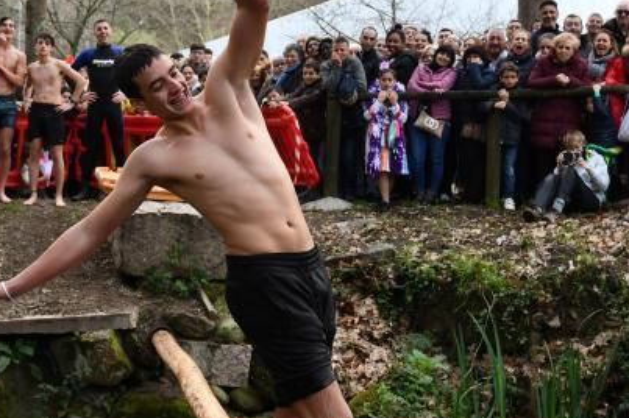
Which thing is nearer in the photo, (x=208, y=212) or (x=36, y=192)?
(x=208, y=212)

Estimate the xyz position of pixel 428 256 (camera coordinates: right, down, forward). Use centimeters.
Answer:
(95, 40, 1247)

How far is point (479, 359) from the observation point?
11812 mm

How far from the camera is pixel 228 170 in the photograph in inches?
209

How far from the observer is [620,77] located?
45.2 feet

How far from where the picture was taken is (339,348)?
11.9 m

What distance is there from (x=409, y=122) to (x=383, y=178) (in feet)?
2.09

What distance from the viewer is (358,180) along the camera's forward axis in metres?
15.4

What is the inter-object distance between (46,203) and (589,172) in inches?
214

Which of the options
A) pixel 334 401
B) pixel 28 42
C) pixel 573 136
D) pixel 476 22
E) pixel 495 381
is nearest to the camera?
pixel 334 401

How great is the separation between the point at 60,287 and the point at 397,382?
2.89 metres

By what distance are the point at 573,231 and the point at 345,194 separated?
3293 millimetres

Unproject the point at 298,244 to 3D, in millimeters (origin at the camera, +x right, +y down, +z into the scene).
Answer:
(-57, 125, 5314)

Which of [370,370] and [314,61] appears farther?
[314,61]

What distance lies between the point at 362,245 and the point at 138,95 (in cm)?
770

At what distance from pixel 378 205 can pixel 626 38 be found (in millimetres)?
2949

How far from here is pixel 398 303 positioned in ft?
40.4

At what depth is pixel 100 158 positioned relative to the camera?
1522 cm

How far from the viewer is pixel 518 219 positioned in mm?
13830

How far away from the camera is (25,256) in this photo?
13.1 meters

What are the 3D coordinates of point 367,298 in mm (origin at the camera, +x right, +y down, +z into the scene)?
(438, 743, 12362)

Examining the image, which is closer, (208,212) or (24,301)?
(208,212)

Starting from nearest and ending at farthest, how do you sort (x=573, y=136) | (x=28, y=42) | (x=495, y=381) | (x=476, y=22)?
1. (x=495, y=381)
2. (x=573, y=136)
3. (x=28, y=42)
4. (x=476, y=22)
